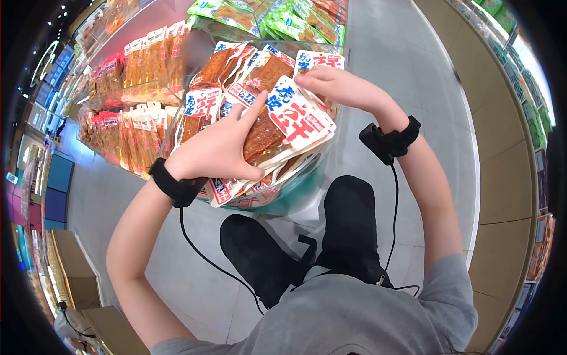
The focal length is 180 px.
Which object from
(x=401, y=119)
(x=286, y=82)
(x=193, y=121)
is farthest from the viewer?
(x=193, y=121)

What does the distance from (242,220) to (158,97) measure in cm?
42.0

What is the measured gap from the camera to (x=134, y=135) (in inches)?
12.99

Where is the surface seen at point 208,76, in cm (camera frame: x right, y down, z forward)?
(-14.2, -18.2, 29.0)

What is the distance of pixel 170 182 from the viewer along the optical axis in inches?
6.41

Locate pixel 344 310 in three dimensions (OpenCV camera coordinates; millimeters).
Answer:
(77, 173, 170)

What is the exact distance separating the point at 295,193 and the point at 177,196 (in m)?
0.62

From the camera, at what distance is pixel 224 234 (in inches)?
20.21

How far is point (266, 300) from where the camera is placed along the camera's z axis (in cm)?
45.7

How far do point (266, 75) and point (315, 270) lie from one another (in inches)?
18.60

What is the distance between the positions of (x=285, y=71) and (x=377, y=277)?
0.50m

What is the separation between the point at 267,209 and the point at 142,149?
1.828 ft

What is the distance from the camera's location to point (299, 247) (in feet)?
2.49

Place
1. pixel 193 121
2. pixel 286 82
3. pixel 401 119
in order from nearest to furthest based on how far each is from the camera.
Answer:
1. pixel 401 119
2. pixel 286 82
3. pixel 193 121

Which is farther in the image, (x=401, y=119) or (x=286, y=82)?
(x=286, y=82)

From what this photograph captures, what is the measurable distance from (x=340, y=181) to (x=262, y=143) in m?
0.37

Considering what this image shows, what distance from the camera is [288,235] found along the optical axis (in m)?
0.78

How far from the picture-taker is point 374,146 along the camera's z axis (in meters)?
0.26

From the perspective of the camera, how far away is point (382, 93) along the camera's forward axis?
18.3 cm

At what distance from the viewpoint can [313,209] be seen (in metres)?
0.83

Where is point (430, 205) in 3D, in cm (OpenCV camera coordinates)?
(21.3, 4.8, 19.7)
